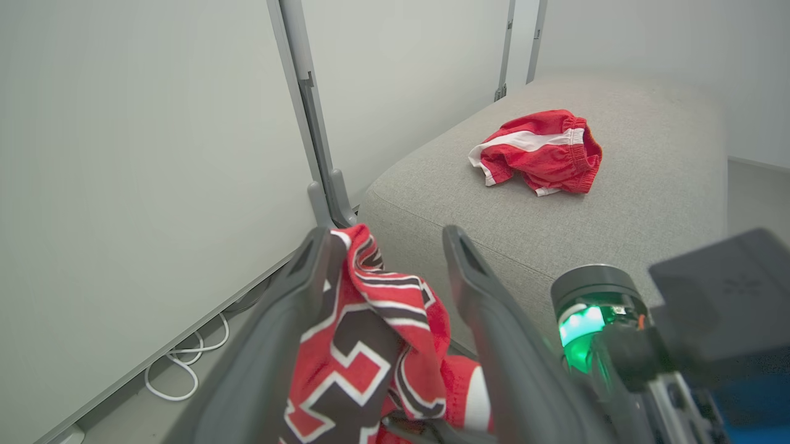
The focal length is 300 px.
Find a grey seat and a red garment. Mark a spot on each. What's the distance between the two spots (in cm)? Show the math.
Grey seat: pixel (648, 214), depth ≈ 41.2 cm
Red garment: pixel (541, 145), depth ≈ 44.5 cm
Gap in the image plane ≈ 17.3 cm
Depth gap = 44.5 − 41.2 = 3.3 cm
Distance = √(gap in the image plane² + depth gap²) = √(17.3² + 3.3²) = 17.6 cm
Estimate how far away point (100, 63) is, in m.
0.407
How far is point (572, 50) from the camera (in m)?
1.212
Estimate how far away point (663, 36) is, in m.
0.977
